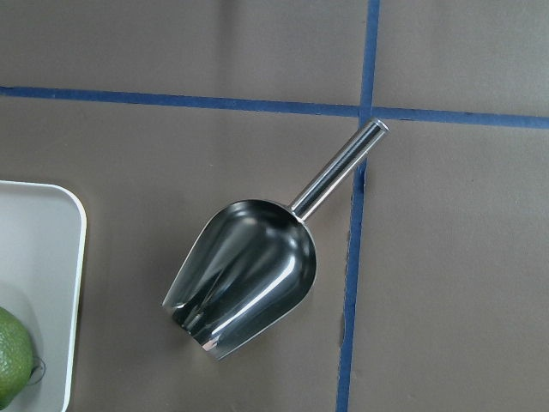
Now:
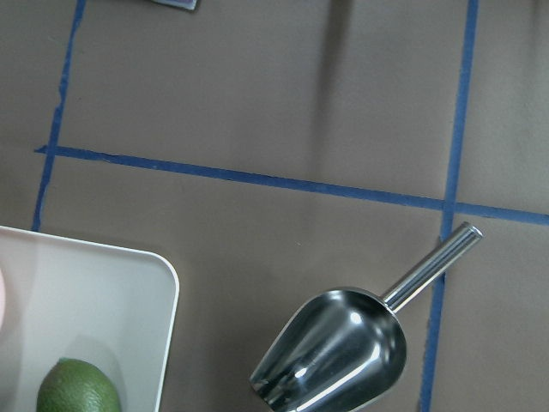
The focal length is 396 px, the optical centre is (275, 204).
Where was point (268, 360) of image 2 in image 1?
[180, 284]
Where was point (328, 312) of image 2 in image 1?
[237, 227]
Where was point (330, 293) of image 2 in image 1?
[235, 206]
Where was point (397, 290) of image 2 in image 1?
[304, 196]
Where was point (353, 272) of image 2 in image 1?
[270, 189]
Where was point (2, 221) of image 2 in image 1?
out of view
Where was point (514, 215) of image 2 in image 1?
[433, 116]
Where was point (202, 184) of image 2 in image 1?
[104, 110]
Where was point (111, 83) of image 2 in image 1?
[1, 10]
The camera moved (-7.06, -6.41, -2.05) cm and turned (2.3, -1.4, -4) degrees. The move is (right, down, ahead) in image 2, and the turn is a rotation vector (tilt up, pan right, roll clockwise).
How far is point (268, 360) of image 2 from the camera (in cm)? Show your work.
Match in image 1: (180, 284)
Lens distortion: small
Without the rotation = (180, 284) rotated by (-2.3, 1.4, 4) degrees = (183, 294)
Shift in x = 183 - 268 = -85 px
Pixels from centre = 183 - 275 = -92 px
Depth = (focal length · move right - pixels from centre · move ahead) / shift = (396 · (-7.06) - (-92) · (-2.05)) / (-85) = (-2795.76 - 188.6) / (-85) = -2984.36 / (-85) = 35.1 cm
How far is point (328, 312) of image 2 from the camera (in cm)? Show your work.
Match in image 1: (237, 227)
Lens distortion: small
Without the rotation = (237, 227) rotated by (-2.3, 1.4, 4) degrees = (245, 241)
Shift in x = 245 - 328 = -83 px
Pixels from centre = 245 - 275 = -30 px
Depth = (focal length · move right - pixels from centre · move ahead) / shift = (396 · (-7.06) - (-30) · (-2.05)) / (-83) = (-2795.76 - 61.5) / (-83) = -2857.26 / (-83) = 34.4 cm
